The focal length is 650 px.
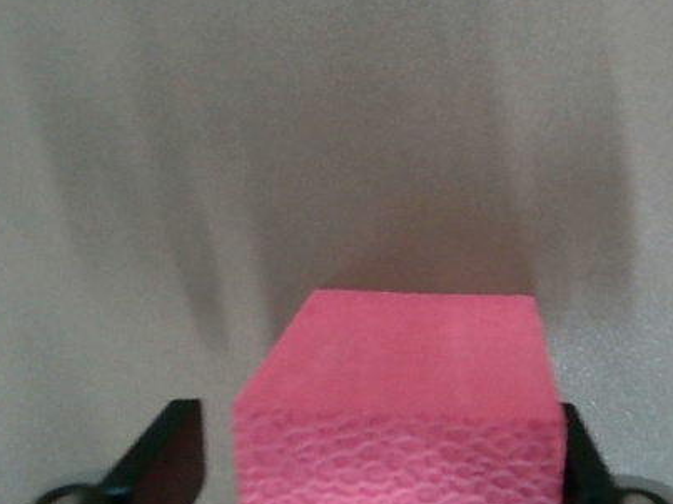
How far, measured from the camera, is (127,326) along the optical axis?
19.3cm

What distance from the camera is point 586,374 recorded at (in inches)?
6.63

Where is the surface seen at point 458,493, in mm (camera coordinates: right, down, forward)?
(22, 43, 117)

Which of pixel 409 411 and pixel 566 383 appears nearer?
pixel 409 411

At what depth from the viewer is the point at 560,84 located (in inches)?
5.88

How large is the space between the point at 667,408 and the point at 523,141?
8.2cm

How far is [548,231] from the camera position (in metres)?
0.160

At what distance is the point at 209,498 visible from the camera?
20.4 centimetres

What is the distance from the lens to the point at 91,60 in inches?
6.81

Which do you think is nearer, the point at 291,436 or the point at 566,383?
the point at 291,436

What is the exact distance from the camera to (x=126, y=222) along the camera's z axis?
0.603 feet

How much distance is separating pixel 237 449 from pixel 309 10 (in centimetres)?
10.2

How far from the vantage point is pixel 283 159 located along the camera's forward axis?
16.9 cm

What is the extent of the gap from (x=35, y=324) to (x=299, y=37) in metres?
0.113

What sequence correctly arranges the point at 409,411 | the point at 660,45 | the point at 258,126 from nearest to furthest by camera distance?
the point at 409,411, the point at 660,45, the point at 258,126

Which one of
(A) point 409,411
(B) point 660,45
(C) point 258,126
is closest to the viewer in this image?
(A) point 409,411

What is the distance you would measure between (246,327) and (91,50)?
8.4cm

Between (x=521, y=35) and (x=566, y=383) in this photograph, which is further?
(x=566, y=383)

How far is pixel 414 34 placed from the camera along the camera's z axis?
15.3 centimetres

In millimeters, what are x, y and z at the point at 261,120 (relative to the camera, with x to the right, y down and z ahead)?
(-19, -34, 168)

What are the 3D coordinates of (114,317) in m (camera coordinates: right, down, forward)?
(-0.062, 0.018, 0.193)

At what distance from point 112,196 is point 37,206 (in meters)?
0.023

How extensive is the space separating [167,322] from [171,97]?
0.206 feet
